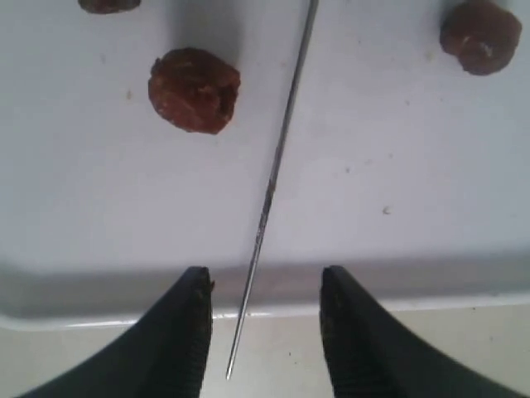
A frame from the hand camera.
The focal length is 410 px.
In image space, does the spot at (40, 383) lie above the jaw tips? no
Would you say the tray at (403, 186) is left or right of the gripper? right
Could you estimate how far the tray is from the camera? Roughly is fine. 158 mm
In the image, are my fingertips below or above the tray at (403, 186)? below
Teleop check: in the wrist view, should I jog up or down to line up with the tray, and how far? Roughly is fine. 17 mm up
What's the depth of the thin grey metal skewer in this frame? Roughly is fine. 162 mm
